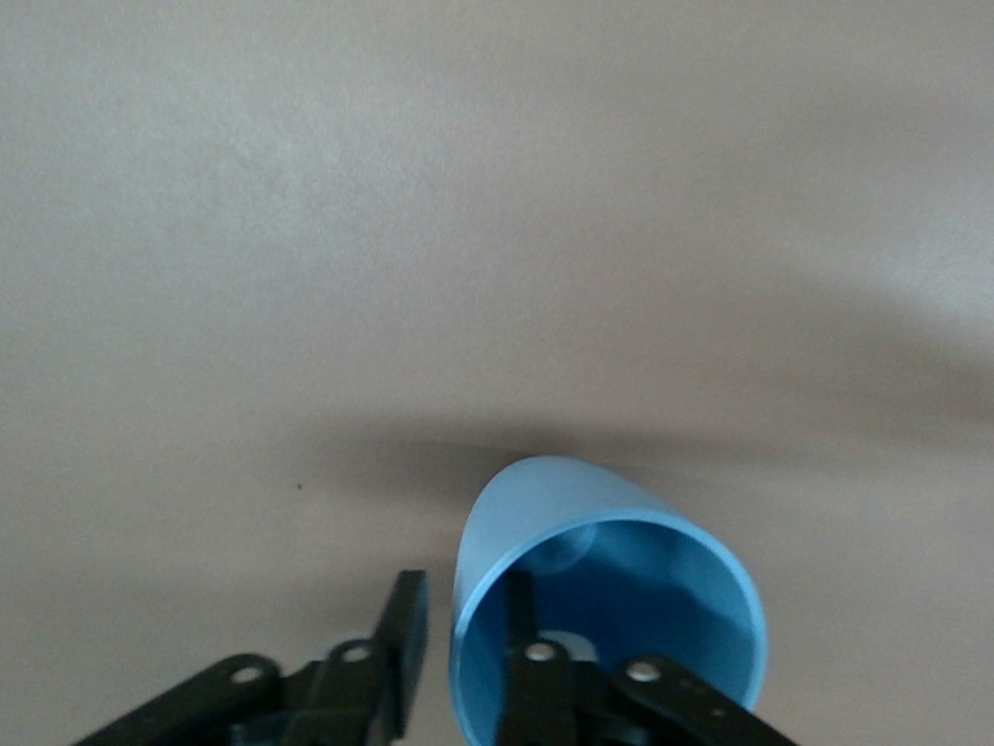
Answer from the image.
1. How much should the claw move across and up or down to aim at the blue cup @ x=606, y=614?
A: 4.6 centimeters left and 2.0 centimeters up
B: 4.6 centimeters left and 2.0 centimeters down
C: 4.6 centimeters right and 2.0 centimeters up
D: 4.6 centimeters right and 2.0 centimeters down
D
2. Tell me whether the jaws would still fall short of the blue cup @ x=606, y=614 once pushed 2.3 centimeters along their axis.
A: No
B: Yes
B
